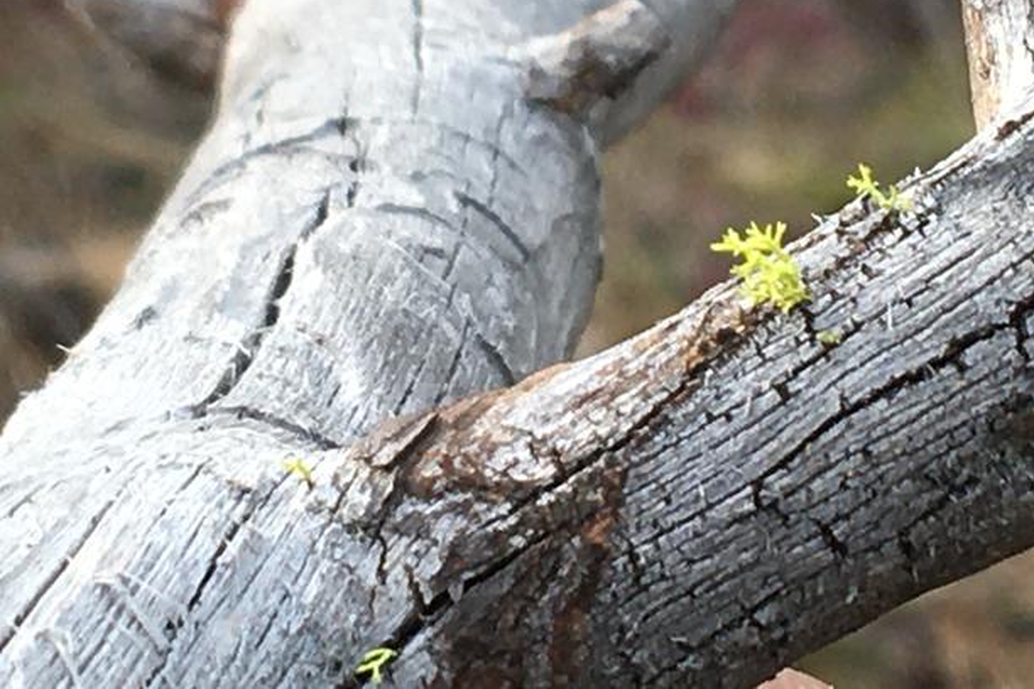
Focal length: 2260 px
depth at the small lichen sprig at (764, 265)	23.2 centimeters
